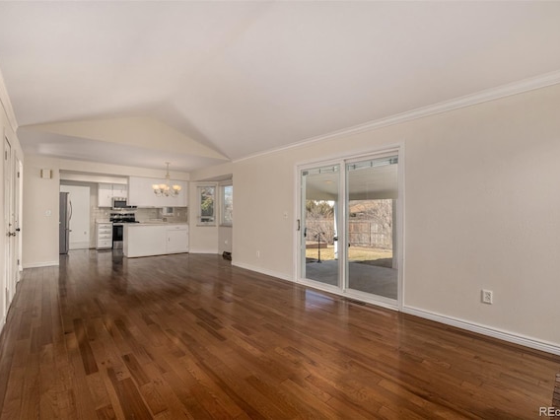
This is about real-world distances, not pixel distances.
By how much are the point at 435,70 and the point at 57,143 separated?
605 centimetres

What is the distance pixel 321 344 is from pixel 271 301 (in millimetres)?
1375

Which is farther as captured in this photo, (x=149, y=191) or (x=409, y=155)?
(x=149, y=191)

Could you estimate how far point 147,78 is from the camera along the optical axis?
3.43 m

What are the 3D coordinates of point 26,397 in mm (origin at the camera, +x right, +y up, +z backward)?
(-1679, -1246, -1854)

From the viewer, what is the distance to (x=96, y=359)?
2331 mm

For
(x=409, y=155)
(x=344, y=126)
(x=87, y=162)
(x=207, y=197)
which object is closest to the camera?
(x=409, y=155)

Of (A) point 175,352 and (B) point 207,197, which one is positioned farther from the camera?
(B) point 207,197

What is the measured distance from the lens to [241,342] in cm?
261

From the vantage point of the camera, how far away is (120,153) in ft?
19.2

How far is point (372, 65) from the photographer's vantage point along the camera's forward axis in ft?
9.09

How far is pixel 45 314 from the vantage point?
3385 millimetres

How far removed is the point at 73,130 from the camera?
15.0ft

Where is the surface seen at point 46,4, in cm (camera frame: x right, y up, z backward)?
(-150, 133, -180)

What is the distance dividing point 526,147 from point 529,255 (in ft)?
3.37

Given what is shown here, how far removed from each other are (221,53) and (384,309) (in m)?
3.71

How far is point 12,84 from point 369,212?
426cm

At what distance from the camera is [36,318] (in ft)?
10.6

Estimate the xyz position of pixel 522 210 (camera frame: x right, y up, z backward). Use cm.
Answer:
(232, 0, -253)

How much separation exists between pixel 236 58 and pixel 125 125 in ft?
9.92

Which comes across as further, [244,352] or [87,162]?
[87,162]

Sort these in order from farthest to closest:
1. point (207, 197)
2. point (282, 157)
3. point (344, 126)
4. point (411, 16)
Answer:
1. point (207, 197)
2. point (282, 157)
3. point (344, 126)
4. point (411, 16)

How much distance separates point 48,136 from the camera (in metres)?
4.59
